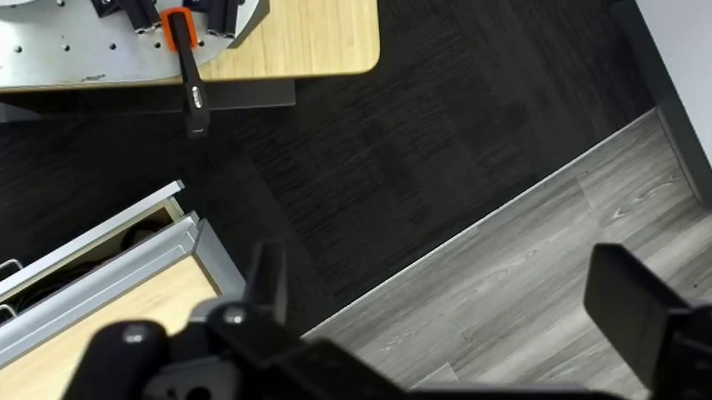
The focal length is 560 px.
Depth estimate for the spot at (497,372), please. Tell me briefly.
I'd estimate 5 feet.

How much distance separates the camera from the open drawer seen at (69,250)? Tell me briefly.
Somewhere near 3 feet.

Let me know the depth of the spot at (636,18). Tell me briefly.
Roughly 5 feet.

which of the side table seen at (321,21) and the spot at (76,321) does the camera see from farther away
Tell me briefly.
The more distant is the side table seen at (321,21).

